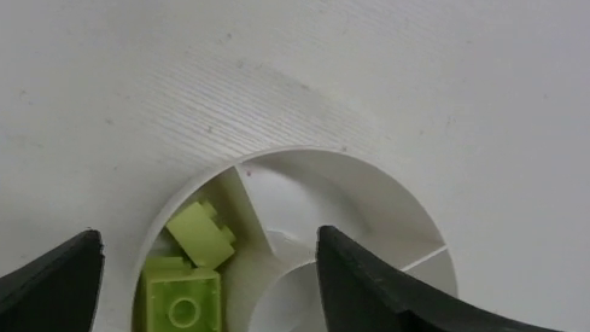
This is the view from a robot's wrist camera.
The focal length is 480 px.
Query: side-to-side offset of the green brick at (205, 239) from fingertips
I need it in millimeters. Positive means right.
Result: -4
